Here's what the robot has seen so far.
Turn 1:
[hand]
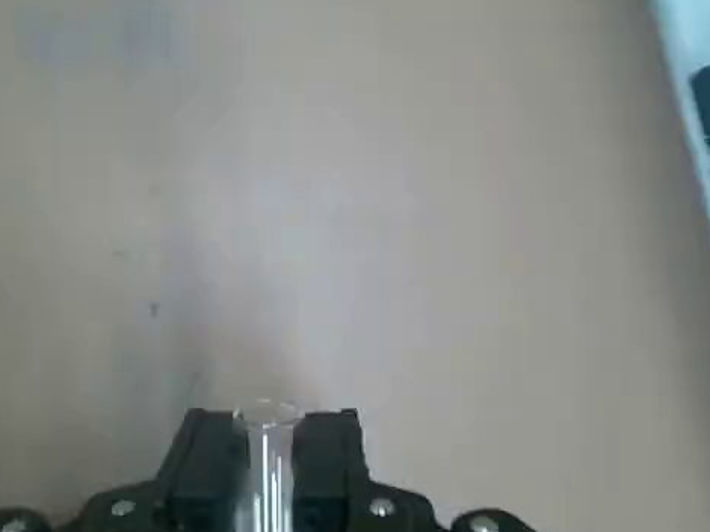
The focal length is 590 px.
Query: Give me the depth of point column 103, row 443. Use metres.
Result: 0.278 m.
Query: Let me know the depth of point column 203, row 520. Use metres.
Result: 0.101 m.
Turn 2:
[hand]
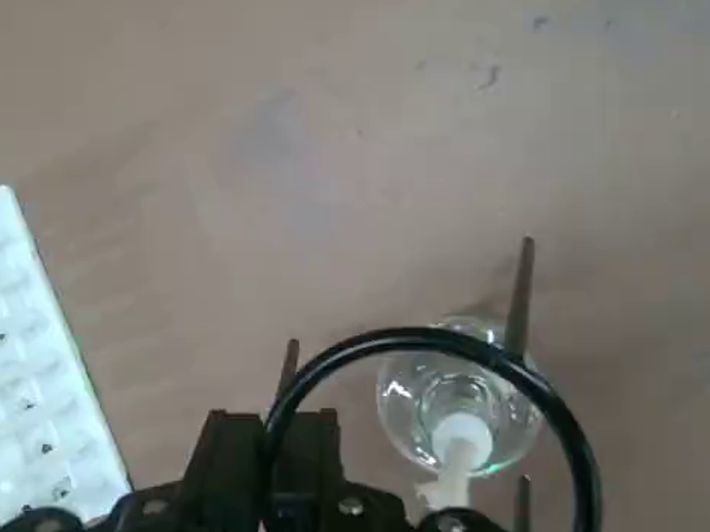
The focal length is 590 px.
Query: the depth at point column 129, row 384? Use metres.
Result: 0.356 m.
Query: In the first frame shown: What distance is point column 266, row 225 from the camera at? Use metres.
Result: 0.306 m.
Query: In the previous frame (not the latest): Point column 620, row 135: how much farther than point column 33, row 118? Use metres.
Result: 0.057 m.
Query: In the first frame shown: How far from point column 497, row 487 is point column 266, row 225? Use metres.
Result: 0.181 m.
